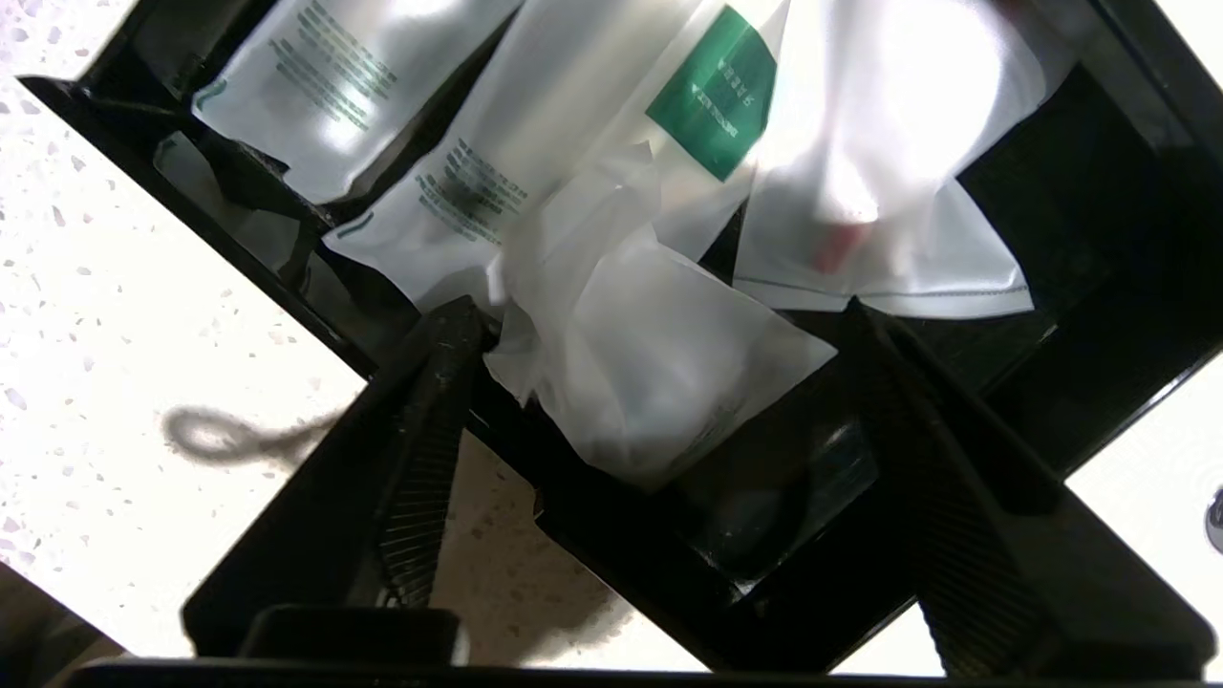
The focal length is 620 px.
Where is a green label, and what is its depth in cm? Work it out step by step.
Position in the image: (717, 91)
Edge pixels: (684, 149), (765, 41)
Span in pixels = sqrt((765 - 684)**2 + (149 - 41)**2) = 135 px
Actual span ~ 2.9 cm
Depth = focal length * actual span / span in pixels = 620 * 2.9 / 135 = 13.3 cm
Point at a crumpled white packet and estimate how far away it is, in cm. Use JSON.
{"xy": [659, 381], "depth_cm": 13.3}
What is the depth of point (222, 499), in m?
0.18
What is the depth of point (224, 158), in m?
0.14
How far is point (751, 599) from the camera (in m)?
0.18
